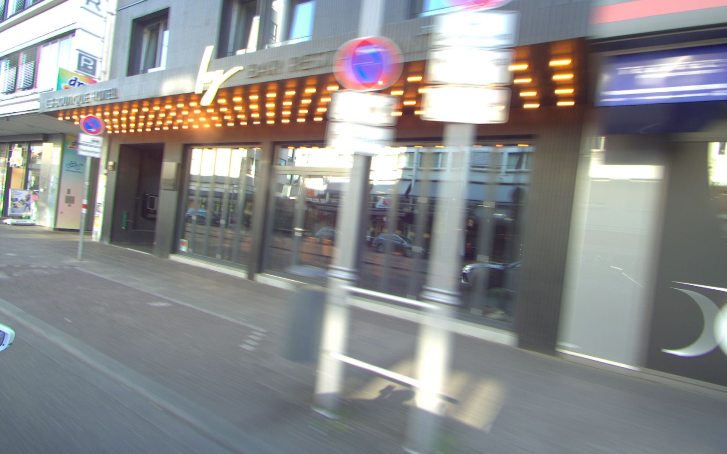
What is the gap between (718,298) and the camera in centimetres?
437

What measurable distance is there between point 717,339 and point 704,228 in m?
1.26

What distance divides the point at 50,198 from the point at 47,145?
1882 millimetres

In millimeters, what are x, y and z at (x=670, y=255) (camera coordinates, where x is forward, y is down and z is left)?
(4625, 221, -3774)

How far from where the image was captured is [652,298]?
4.67m

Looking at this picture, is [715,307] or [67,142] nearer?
[715,307]

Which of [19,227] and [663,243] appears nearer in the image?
[663,243]

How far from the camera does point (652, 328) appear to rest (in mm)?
4613

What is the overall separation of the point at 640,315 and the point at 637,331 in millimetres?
203

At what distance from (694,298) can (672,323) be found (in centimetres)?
37

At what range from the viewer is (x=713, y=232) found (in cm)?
443

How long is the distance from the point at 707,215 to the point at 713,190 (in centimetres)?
29

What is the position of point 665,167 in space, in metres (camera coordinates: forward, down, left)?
(4.65, -0.84, -3.74)

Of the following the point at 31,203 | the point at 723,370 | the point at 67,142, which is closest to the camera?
the point at 723,370

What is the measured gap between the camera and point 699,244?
14.7 ft

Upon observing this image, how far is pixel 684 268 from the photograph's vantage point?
452 centimetres

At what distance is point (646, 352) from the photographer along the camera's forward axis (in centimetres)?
466

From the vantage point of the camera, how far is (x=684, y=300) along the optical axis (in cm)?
452

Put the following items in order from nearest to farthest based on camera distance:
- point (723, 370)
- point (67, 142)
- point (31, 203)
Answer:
point (723, 370), point (67, 142), point (31, 203)

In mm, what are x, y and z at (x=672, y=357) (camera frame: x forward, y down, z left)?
(4535, 1404, -3732)

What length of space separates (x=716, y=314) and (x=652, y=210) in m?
1.33

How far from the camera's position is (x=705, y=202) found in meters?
4.44

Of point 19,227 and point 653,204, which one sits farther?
point 19,227
